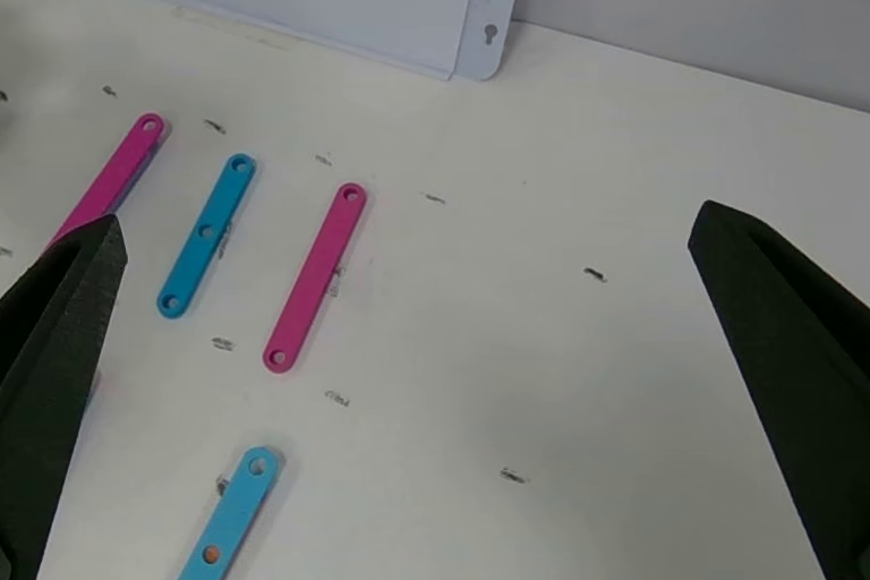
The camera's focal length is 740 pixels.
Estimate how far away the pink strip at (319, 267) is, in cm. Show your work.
True size ≈ 12.9 cm
Edge pixels: (273, 370), (357, 183)
Size in pixels = √((357 - 273)² + (370 - 183)²) = 205 px
Distance = focal length · true size / size in pixels = 740 · 12.9 / 205 = 46.6 cm
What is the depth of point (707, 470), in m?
0.381
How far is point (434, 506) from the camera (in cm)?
38.8
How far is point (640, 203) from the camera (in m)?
0.447
